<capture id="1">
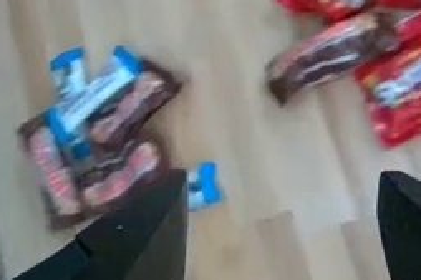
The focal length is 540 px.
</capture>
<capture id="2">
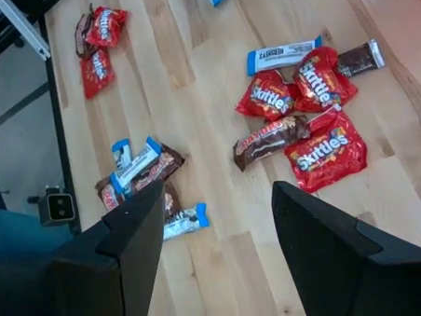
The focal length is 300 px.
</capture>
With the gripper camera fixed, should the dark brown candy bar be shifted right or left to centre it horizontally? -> left
